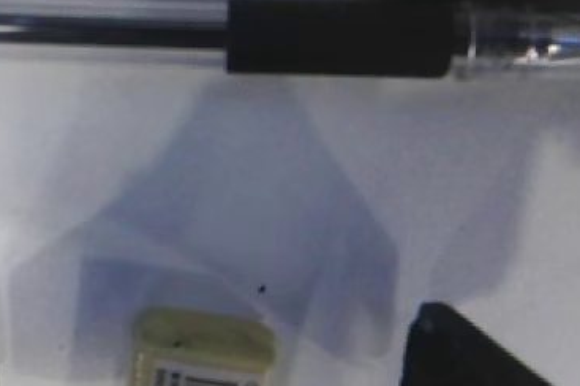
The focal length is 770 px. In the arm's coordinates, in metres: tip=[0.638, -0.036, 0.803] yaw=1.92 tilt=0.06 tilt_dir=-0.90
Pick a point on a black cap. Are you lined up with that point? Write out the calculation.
Black cap: at (342, 35)
Where the gripper would land: (193, 328)
Gap right in the picture ≈ 0.019 m
Gap up in the picture ≈ 0.046 m
Picture right, in the arm's axes = (cos(yaw), sin(yaw)) = (cos(1.92), sin(1.92)) = (-0.342, 0.940)
Picture up, in the arm's axes = (-sin(yaw), cos(yaw)) = (-0.940, -0.342)
Move = gap right × picture right + gap up × picture up = 0.019 × (-0.342, 0.940) + 0.046 × (-0.940, -0.342) = (-0.050, 0.002) m
Goal = tip + move = (0.638, -0.036) + (-0.050, 0.002) = (0.588, -0.034) m
Length of the move = √((-0.050)² + 0.002²) = 0.050 m
Lined up (within 0.02 m)? 0.050 ≥ 0.02, so no
